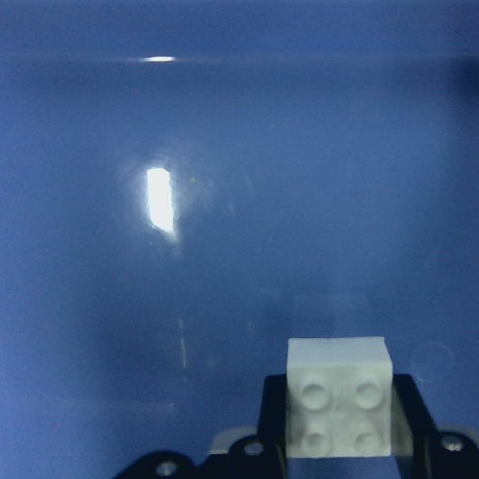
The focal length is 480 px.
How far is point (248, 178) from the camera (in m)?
0.17
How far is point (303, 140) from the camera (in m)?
0.16
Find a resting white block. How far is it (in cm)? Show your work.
Position in the image: (337, 376)
Edges: (288, 397), (390, 397)
Size in pixels = 390 - 288 = 102 px
True size: about 3.0 cm
Distance = focal length * true size / size in pixels = 480 * 3.0 / 102 = 14.1 cm
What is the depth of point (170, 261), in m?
0.17
